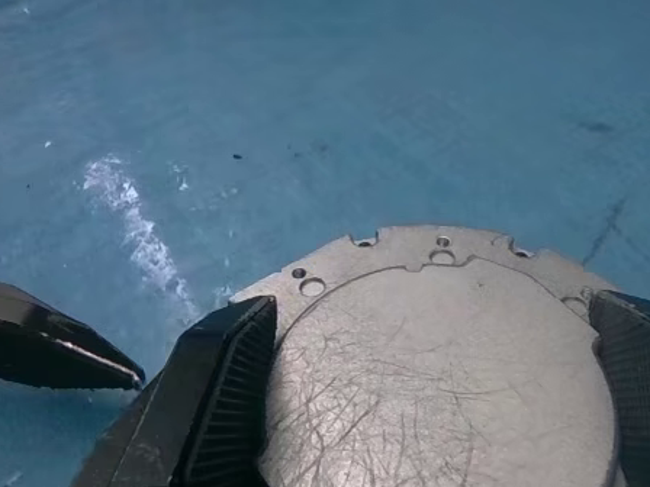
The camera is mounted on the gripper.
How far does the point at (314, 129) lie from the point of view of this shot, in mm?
255 mm
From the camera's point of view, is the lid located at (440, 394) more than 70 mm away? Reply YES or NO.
YES
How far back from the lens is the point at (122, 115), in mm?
300 mm
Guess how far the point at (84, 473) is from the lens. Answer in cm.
6.6 cm
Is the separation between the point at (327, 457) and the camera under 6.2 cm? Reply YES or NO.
NO
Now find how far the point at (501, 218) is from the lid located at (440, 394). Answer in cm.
11.1 cm
